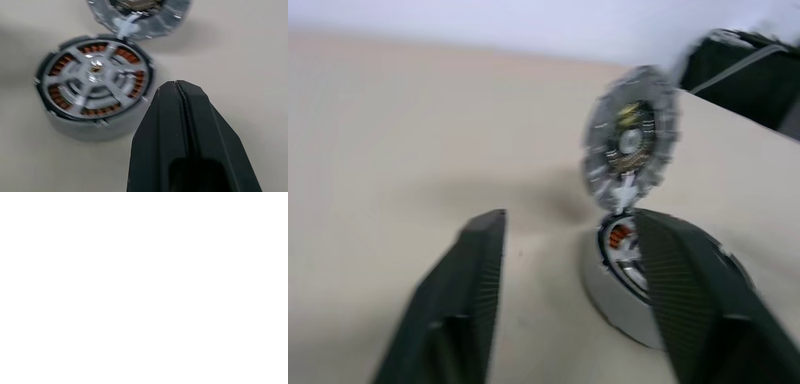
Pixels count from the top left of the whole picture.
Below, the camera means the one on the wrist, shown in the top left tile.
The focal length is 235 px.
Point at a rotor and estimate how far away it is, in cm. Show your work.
Position in the image: (96, 75)
Edge pixels: (45, 107), (143, 52)
Span in the image = sqrt((143 - 45)**2 + (107 - 52)**2) = 112 px
Actual span ~ 9.1 cm
Distance = focal length * actual span / span in the image = 235 * 9.1 / 112 = 19.1 cm
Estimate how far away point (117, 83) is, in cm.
18.7
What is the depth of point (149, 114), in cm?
7.6
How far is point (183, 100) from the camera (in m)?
0.079
